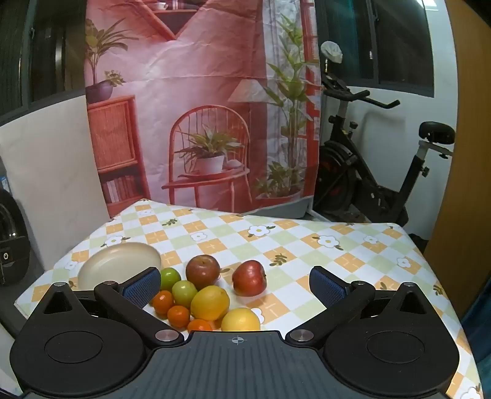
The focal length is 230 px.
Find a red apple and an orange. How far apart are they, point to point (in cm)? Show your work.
Red apple: at (249, 276), depth ≈ 36.7 cm
Orange: at (178, 315), depth ≈ 32.8 cm
Gap across the image ≈ 12.6 cm
Depth gap = 36.7 - 32.8 = 3.9 cm
Straight-line distance = sqrt(gap across the image^2 + depth gap^2) = sqrt(12.6^2 + 3.9^2) = 13.2 cm
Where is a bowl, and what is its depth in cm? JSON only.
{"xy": [118, 262], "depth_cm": 47.3}
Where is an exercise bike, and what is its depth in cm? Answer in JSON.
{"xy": [346, 183], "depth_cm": 132.6}
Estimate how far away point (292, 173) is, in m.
1.337
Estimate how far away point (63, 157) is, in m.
0.976
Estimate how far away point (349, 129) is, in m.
1.244
